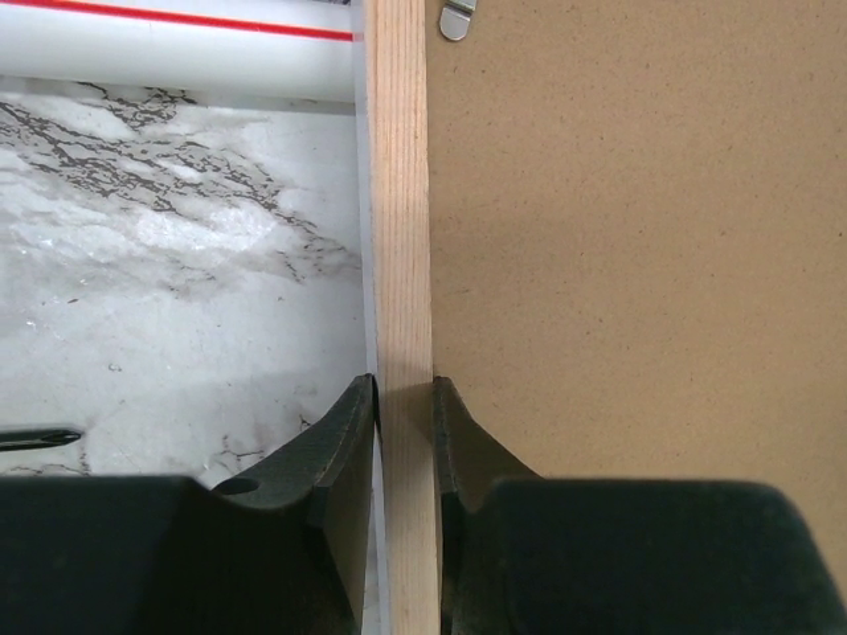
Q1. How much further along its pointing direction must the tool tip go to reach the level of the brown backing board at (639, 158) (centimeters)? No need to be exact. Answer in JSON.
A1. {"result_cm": 5}

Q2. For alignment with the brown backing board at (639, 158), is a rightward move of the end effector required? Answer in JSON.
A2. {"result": true}

